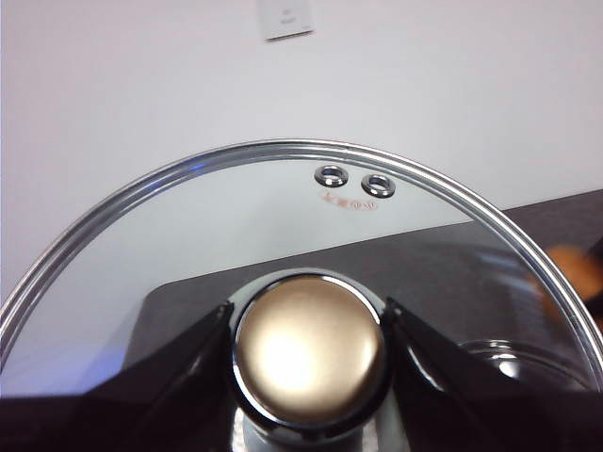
depth of the lid @ column 284, row 235 (inches)	37
the spot at pixel column 549, row 263 vs the spot at pixel column 447, row 88 farther	spot at pixel column 447, row 88
camera-to-spot at pixel column 228, row 105 distance (inches)	32
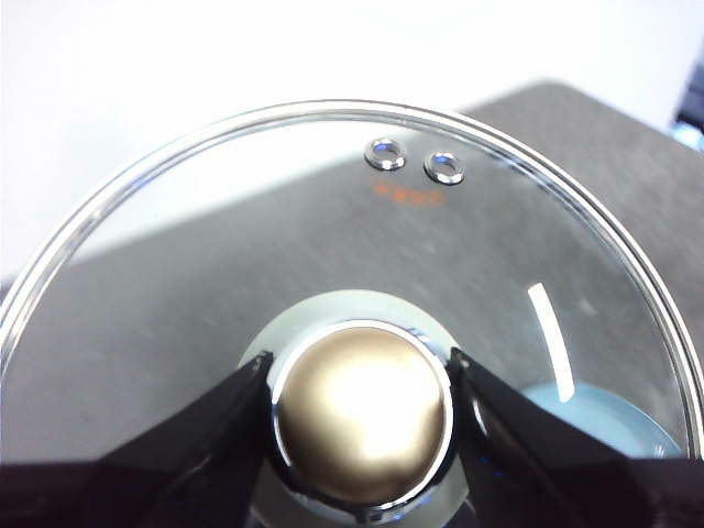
depth of the spot at pixel column 99, row 233 (inches)	30
the spot at pixel column 125, row 299 vs the spot at pixel column 647, row 309 farther	spot at pixel column 125, row 299
camera-to-spot at pixel column 52, row 268 distance (inches)	7
